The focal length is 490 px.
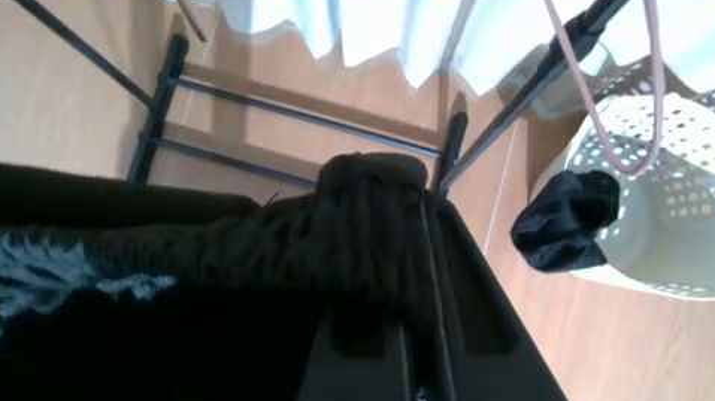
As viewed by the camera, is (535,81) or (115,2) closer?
(535,81)

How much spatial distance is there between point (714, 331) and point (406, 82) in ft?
3.29

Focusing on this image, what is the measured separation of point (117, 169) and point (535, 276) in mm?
1097

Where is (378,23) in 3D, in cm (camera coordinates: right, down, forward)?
(4.7, -38.8, 107.9)

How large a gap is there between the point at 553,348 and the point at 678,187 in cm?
48.2

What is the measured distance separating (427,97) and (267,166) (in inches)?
17.62

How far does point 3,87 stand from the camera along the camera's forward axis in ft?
4.24

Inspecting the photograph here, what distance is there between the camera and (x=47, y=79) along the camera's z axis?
4.246 ft

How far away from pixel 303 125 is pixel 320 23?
26.9cm

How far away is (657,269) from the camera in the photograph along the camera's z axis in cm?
108.7

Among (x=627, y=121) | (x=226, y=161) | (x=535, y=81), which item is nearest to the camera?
(x=535, y=81)

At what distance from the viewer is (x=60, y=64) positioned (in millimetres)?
1300

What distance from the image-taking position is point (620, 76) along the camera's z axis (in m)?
0.98

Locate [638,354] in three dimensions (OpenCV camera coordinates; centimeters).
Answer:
(70.2, 38.4, 117.0)

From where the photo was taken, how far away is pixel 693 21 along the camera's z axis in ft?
2.53

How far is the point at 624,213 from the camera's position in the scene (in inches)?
47.92

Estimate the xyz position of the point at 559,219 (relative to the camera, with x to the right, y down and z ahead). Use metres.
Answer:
(0.377, 0.036, 0.895)

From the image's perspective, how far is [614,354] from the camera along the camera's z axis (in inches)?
46.10

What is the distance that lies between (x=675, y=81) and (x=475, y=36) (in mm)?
411

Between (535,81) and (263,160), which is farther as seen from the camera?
(263,160)

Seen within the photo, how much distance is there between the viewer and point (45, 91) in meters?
1.29

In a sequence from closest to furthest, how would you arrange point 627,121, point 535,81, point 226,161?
1. point 535,81
2. point 627,121
3. point 226,161

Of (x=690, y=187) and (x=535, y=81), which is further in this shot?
(x=690, y=187)
